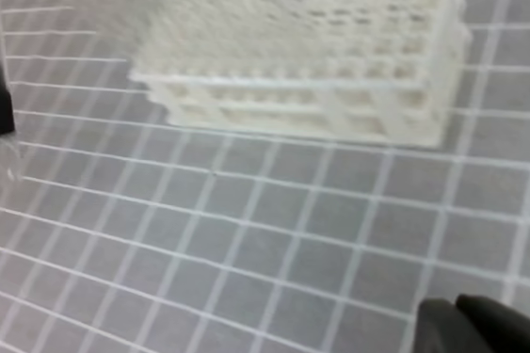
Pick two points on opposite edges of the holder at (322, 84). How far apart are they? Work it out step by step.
Real span ≈ 25.5 cm
Opposite edges: (132, 63), (464, 63)
Apparent span = 464 − 132 = 332 px
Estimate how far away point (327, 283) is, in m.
0.380
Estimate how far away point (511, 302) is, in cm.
32.9
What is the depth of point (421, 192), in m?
0.381
